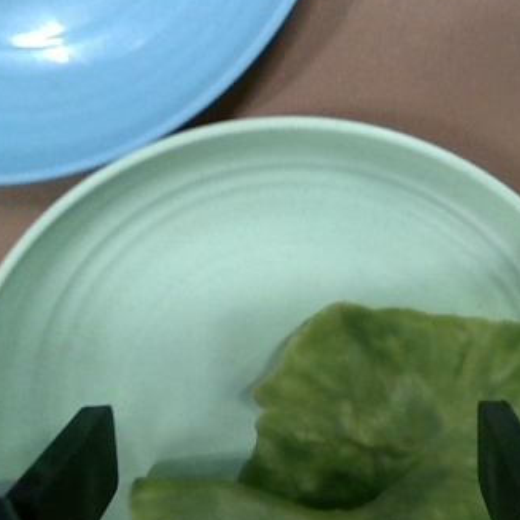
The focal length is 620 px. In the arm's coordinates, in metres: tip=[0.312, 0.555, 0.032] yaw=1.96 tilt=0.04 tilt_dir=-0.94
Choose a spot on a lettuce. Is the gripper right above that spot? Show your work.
Lettuce: pixel (382, 449)
Going straight down, the gripper lands at: (305, 377)
Offset right in the picture ≈ 0.023 m
Offset up in the picture ≈ -0.025 m
Picture right, in the arm's axes = (cos(yaw), sin(yaw)) = (cos(1.96), sin(1.96)) = (-0.379, 0.925)
Picture up, in the arm's axes = (-sin(yaw), cos(yaw)) = (-0.925, -0.379)
Move = offset right × picture right + offset up × picture up = 0.023 × (-0.379, 0.925) + (-0.025) × (-0.925, -0.379) = (0.014, 0.031) m
Target = tip + move = (0.312, 0.555) + (0.014, 0.031) = (0.326, 0.586) m
Length of the move = √(0.014² + 0.031²) = 0.034 m
Lined up (within 0.02 m)? 0.034 ≥ 0.02, so no
